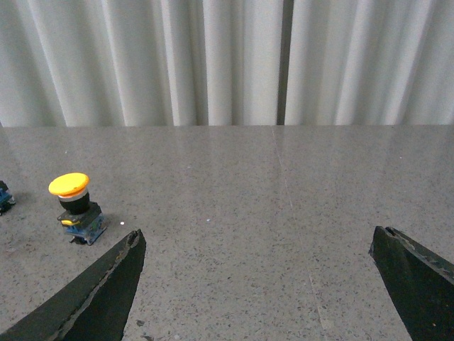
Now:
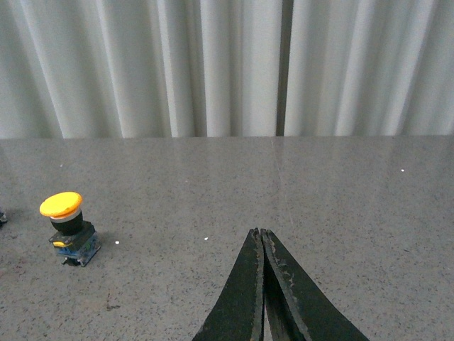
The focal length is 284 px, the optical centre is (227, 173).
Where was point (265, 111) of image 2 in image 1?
[266, 101]
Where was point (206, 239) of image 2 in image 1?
[208, 220]
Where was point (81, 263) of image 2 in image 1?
[87, 241]
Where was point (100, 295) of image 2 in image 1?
hidden
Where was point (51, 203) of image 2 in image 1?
[59, 183]
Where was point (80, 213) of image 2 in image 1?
[87, 193]
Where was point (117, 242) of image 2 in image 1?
[122, 223]
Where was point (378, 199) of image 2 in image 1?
[376, 185]
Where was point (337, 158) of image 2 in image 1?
[336, 146]
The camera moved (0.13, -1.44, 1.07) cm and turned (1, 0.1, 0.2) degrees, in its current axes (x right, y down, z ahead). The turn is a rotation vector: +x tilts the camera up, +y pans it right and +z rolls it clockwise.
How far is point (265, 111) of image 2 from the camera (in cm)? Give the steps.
Match in image 1: (266, 101)
Lens distortion: small
Corrected for the turn = (266, 101) rotated by (-1, -0.1, -0.2) degrees = (265, 106)
Shift in y = 106 - 111 = -5 px, too small to triangulate
Depth by eye ≈ 63.9 cm
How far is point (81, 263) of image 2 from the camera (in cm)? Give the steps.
Match in image 1: (87, 241)
Lens distortion: small
Corrected for the turn = (87, 241) rotated by (-1, -0.1, -0.2) degrees = (86, 247)
Shift in y = 247 - 263 = -16 px
Pixels from centre = 247 - 173 = 74 px
Depth = (focal length * move down - pixels from centre * move ahead) / shift = (284 * (-1.44) - 74 * 1.07) / (-16) = (-408.96 - 79.18) / (-16) = -488.14 / (-16) = 30.5 cm
